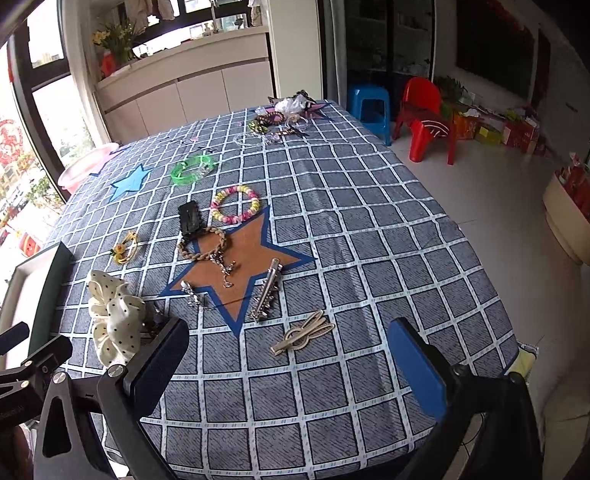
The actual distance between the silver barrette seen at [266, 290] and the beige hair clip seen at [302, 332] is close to 5.0 centimetres.
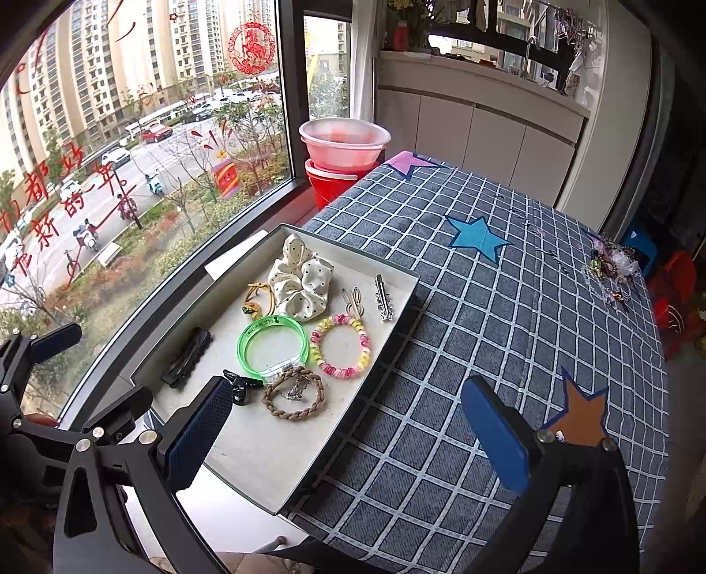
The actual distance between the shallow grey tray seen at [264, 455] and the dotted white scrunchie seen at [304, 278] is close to 19.3 centimetres.
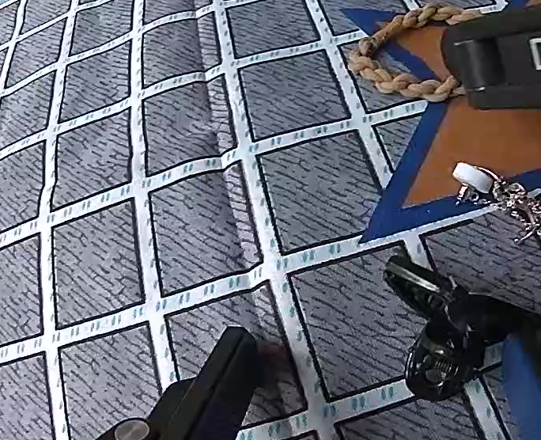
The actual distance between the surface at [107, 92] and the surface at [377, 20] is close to 11.4 centimetres.
